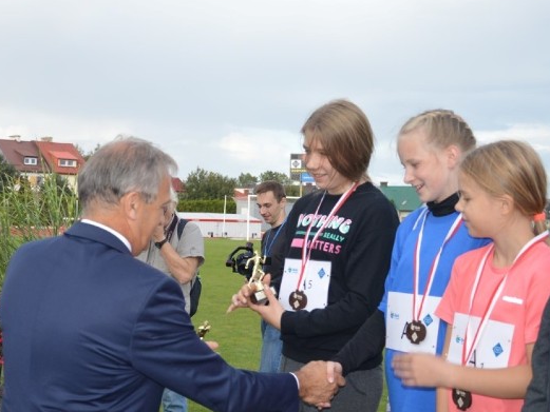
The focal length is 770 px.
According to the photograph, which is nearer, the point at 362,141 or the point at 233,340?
the point at 362,141

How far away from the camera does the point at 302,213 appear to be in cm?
331

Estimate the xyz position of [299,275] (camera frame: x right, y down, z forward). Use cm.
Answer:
(10, 28, 314)

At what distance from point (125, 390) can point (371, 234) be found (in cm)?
118

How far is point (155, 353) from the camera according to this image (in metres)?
2.23

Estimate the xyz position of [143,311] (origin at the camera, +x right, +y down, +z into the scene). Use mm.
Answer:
(-380, 305, 2195)

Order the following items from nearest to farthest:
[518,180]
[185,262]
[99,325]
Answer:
[99,325] < [518,180] < [185,262]

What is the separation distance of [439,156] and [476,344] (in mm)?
736

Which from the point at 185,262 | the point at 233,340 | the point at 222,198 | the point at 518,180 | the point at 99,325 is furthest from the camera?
the point at 222,198

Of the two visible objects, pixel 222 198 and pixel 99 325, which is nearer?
pixel 99 325

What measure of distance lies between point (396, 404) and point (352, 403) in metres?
0.17

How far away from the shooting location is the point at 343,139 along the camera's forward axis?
3.06m

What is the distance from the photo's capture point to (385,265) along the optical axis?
10.00 feet

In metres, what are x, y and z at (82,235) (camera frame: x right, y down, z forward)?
(-0.60, 0.09, 2.36)

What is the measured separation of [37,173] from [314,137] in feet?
16.9

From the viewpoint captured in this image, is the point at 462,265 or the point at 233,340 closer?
the point at 462,265

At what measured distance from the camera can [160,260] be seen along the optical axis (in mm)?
5747

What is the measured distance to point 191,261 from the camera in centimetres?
576

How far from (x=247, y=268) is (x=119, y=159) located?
4.66 ft

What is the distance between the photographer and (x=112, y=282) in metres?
2.23

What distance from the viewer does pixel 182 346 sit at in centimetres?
228

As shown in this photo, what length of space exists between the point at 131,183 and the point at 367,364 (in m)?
1.23

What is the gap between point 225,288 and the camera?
64.5 feet
